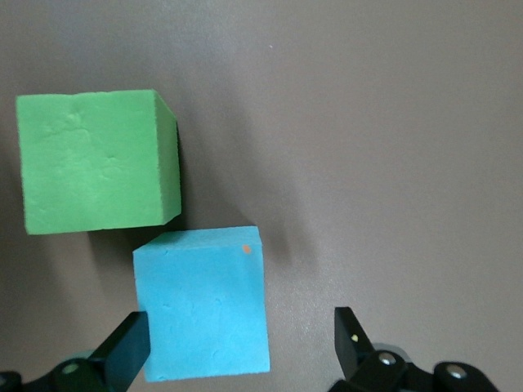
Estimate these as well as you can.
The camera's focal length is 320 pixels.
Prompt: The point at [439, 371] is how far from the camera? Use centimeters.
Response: 9.6 cm

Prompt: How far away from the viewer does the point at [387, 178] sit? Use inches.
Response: 8.2 in

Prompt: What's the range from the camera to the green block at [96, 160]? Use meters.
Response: 0.138 m

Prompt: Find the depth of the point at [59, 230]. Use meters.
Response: 0.138 m

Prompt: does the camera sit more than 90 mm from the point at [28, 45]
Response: Yes

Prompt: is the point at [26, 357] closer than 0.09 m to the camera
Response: No

